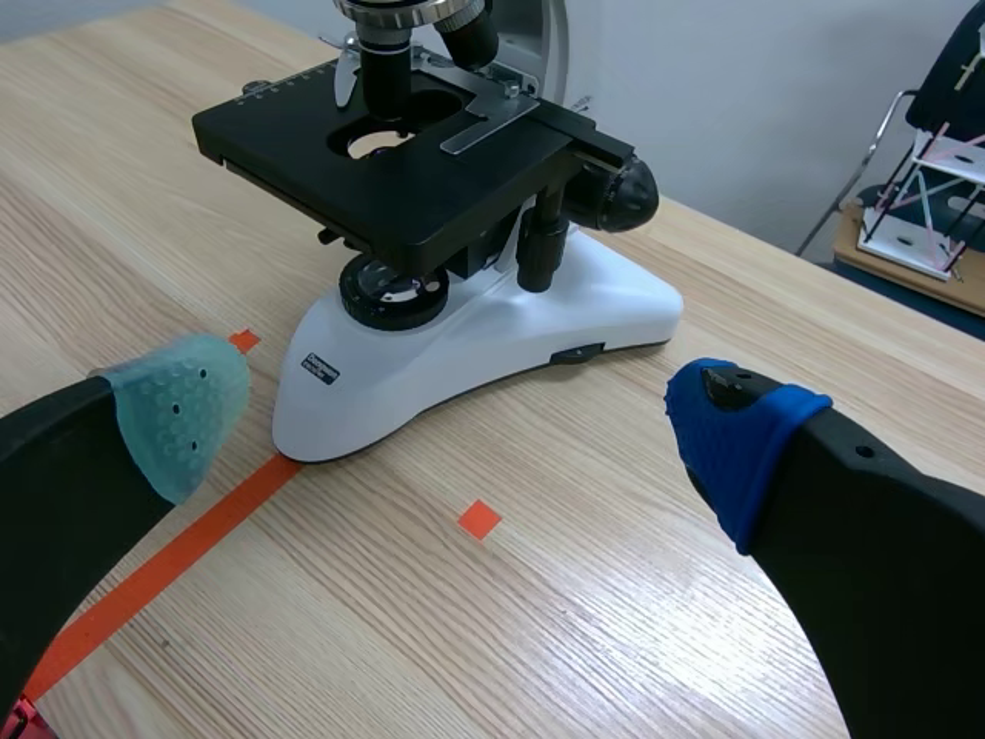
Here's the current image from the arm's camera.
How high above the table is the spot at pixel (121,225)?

Its height is 0.000 metres.

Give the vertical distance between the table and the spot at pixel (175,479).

It's 0.234 metres up.

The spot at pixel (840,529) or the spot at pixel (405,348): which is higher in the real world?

The spot at pixel (840,529) is higher.

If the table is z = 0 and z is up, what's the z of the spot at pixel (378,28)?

Its height is 0.232 metres.

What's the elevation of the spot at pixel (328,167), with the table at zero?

Its height is 0.184 metres.

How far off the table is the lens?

The camera is at 0.331 metres.

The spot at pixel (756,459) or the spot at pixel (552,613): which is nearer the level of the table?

The spot at pixel (552,613) is lower.

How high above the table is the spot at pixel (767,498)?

It's 0.248 metres up.

